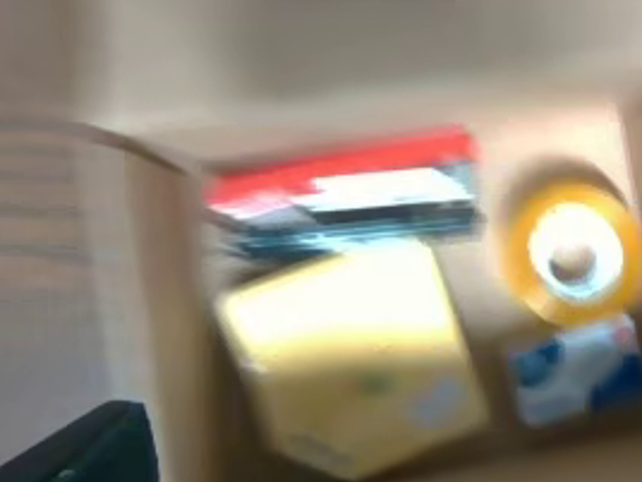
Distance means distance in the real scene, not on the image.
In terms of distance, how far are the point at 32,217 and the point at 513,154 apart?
0.626 feet

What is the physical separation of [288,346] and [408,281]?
2.00 inches

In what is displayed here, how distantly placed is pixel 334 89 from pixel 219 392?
5.54 inches

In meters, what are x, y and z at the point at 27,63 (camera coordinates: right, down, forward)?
(-0.114, -0.070, 0.320)

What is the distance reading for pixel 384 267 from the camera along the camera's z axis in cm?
30.1

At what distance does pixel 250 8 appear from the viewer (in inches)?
8.71

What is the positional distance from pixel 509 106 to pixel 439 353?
0.098 metres

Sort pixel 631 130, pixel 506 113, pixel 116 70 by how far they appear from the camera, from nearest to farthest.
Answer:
pixel 116 70, pixel 506 113, pixel 631 130

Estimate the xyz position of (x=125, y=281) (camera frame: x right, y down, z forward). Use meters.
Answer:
(-0.050, 0.010, 0.214)

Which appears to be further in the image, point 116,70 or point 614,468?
point 614,468

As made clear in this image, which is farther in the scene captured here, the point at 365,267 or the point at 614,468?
the point at 365,267

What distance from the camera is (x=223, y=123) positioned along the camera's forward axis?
22.5 centimetres

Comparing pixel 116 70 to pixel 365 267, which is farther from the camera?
pixel 365 267

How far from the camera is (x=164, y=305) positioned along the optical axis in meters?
0.251

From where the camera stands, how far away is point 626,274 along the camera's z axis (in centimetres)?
29.3

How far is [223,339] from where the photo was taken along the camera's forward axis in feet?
1.026

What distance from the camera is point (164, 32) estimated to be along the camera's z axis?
22.1 cm

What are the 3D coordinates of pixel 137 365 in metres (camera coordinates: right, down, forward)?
(-0.046, 0.032, 0.213)

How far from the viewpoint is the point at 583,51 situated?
0.217 m

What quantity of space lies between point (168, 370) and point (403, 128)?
111 millimetres

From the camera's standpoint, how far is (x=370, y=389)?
29.9cm

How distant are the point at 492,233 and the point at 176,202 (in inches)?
4.84

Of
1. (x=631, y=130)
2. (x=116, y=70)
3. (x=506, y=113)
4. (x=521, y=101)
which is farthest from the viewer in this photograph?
(x=631, y=130)
